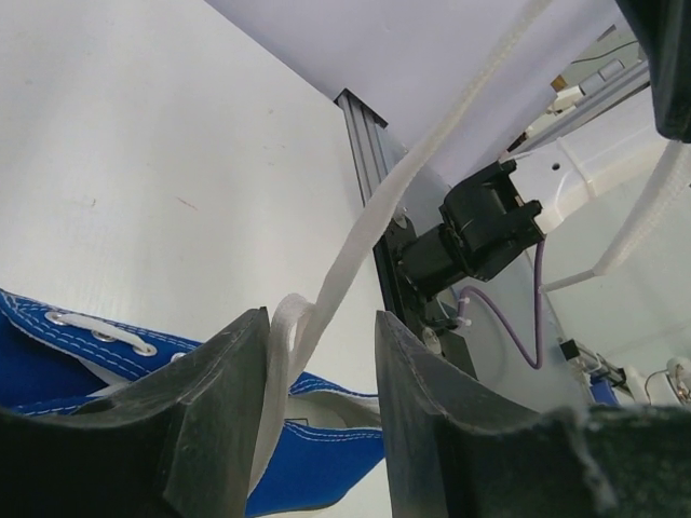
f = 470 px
Estimate how far the spot at pixel (200, 63) lies from the spot at pixel (23, 376) in the physical scene. (Unit: mm) Return JSON.
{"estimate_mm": 353}
How far away does the spot at pixel (669, 292) sit from the point where this was shot (mm)? Return JSON.
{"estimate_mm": 2122}
What distance is the spot at pixel (23, 376) from the camera at (mm)? Return JSON.
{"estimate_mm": 156}
I need to know which of the spot at pixel (384, 368) and the spot at pixel (200, 63) is farther from the camera. Return JSON.
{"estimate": "spot at pixel (200, 63)"}
What's the depth to the spot at pixel (417, 201) (mm)? Return JSON.
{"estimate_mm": 669}
Between the spot at pixel (429, 221) and the spot at pixel (501, 169), how far is it (mm)? Return JSON.
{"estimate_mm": 246}
What's the spatial distance between the spot at pixel (384, 368) and the spot at pixel (417, 201) (mm)? Return JSON.
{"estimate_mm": 578}
What's the camera's distance to the spot at pixel (429, 221) (mm)? Return JSON.
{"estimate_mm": 663}
